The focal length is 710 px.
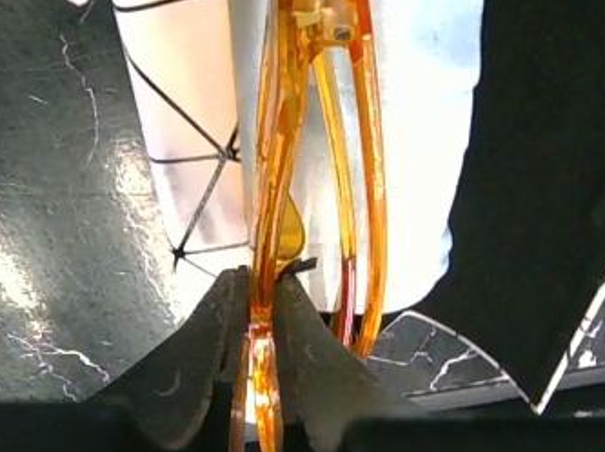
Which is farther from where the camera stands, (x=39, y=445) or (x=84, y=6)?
(x=84, y=6)

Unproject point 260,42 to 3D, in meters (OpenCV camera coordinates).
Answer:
(-0.007, -0.032, 0.121)

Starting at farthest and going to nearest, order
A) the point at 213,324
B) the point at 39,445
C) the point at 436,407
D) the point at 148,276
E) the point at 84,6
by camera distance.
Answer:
the point at 148,276 > the point at 84,6 > the point at 213,324 > the point at 436,407 > the point at 39,445

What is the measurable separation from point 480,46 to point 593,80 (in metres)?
0.025

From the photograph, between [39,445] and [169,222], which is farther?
[169,222]

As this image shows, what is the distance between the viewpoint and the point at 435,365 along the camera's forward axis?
27.3 centimetres

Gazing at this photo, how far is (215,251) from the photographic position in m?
0.159

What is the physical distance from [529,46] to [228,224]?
76mm

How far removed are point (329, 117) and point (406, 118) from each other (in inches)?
1.06

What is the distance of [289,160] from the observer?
132 mm

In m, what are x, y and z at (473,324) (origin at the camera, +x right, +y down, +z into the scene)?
(0.052, 0.030, 0.223)

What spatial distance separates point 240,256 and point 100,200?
0.157ft

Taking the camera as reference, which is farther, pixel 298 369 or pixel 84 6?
pixel 84 6

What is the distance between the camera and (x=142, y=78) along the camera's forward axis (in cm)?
12.6

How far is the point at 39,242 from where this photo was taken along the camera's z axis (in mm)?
192

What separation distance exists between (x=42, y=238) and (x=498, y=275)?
128mm

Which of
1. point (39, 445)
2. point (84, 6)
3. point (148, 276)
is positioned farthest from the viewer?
point (148, 276)

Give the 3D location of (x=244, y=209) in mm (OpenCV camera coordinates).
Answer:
(-12, -4, 147)

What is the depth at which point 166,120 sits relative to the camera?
132 mm

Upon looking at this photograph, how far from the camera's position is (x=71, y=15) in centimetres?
14.1

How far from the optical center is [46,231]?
18.9cm

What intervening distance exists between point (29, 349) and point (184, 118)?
0.445ft

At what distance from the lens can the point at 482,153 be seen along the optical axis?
180 millimetres
